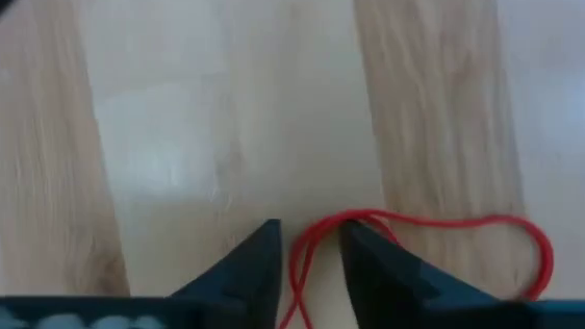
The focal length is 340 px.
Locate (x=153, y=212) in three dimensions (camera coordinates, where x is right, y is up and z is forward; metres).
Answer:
(-0.034, -0.012, 0.082)

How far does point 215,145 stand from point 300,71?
0.097 feet

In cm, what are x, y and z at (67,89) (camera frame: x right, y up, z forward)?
(-5.8, 1.9, 8.5)

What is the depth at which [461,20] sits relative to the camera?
0.09 metres

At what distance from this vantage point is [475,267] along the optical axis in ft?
0.32

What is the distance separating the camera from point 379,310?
75mm

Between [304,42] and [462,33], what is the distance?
43 mm

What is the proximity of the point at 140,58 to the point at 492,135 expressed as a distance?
0.318 feet

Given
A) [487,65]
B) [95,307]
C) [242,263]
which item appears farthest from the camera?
[487,65]

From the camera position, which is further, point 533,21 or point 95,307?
point 533,21

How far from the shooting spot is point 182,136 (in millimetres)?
82

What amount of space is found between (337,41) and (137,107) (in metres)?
0.05

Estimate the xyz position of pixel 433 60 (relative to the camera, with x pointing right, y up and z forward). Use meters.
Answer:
(0.038, 0.028, 0.092)

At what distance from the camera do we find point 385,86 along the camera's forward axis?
9.2 centimetres

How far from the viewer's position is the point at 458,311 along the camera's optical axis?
4.9 cm

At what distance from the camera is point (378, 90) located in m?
0.09

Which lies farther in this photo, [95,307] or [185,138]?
[185,138]

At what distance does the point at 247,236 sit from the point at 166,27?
5.8 centimetres

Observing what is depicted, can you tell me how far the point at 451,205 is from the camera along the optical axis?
0.311ft

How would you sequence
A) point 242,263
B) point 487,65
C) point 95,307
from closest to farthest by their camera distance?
1. point 95,307
2. point 242,263
3. point 487,65

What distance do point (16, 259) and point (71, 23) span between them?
61mm

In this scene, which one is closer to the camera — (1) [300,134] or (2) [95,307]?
(2) [95,307]

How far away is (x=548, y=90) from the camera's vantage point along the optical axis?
3.75 inches
